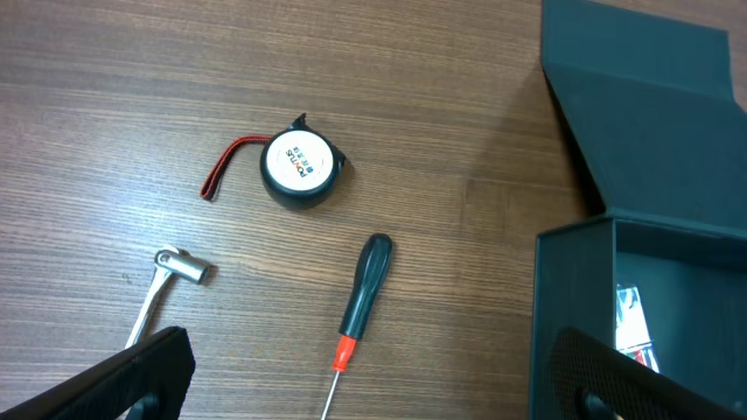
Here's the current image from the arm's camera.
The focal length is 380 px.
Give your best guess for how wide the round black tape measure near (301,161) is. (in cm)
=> It's about 5.4 cm across.
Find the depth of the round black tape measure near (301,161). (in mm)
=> Somewhere near 256 mm.
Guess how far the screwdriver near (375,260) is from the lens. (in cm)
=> About 26.8 cm.
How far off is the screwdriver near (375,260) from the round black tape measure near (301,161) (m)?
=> About 0.085 m apart.
